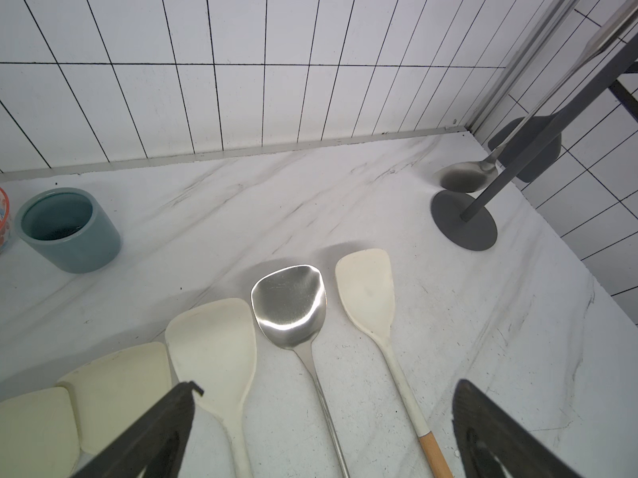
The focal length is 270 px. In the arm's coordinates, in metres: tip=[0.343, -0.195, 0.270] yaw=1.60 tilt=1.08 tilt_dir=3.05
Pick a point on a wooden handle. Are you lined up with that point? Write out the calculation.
Wooden handle: at (433, 452)
Where the gripper would land if it went straight down: (263, 421)
Offset right in the image ≈ 0.196 m
Offset up in the image ≈ -0.029 m
Image right, in the arm's axes = (cos(yaw), sin(yaw)) = (cos(1.60), sin(1.60)) = (-0.029, 1.000)
Image up, in the arm's axes = (-sin(yaw), cos(yaw)) = (-1.000, -0.029)
Move = offset right × image right + offset up × image up = 0.196 × (-0.029, 1.000) + (-0.029) × (-1.000, -0.029) = (0.023, 0.197) m
Goal = tip + move = (0.343, -0.195) + (0.023, 0.197) = (0.366, 0.002) m
Length of the move = √(0.023² + 0.197²) = 0.198 m
Lined up (within 0.02 m)? 0.198 ≥ 0.02, so no
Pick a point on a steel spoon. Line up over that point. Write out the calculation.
Steel spoon: at (290, 292)
Where the gripper would land if it went straight down: (263, 421)
Offset right in the image ≈ 0.019 m
Offset up in the image ≈ 0.132 m
Image right, in the arm's axes = (cos(yaw), sin(yaw)) = (cos(1.60), sin(1.60)) = (-0.029, 1.000)
Image up, in the arm's axes = (-sin(yaw), cos(yaw)) = (-1.000, -0.029)
Move = offset right × image right + offset up × image up = 0.019 × (-0.029, 1.000) + 0.132 × (-1.000, -0.029) = (-0.133, 0.015) m
Goal = tip + move = (0.343, -0.195) + (-0.133, 0.015) = (0.210, -0.180) m
Length of the move = √((-0.133)² + 0.015²) = 0.134 m
Lined up already (within 0.02 m)? 0.134 ≥ 0.02, so no
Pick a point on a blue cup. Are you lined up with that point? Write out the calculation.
Blue cup: at (64, 224)
Where the gripper would land if it went straight down: (263, 421)
Offset right in the image ≈ -0.267 m
Offset up in the image ≈ 0.191 m
Image right, in the arm's axes = (cos(yaw), sin(yaw)) = (cos(1.60), sin(1.60)) = (-0.029, 1.000)
Image up, in the arm's axes = (-sin(yaw), cos(yaw)) = (-1.000, -0.029)
Move = offset right × image right + offset up × image up = -0.267 × (-0.029, 1.000) + 0.191 × (-1.000, -0.029) = (-0.183, -0.273) m
Goal = tip + move = (0.343, -0.195) + (-0.183, -0.273) = (0.160, -0.468) m
Length of the move = √((-0.183)² + (-0.273)²) = 0.329 m
Lined up (within 0.02 m)? 0.329 ≥ 0.02, so no
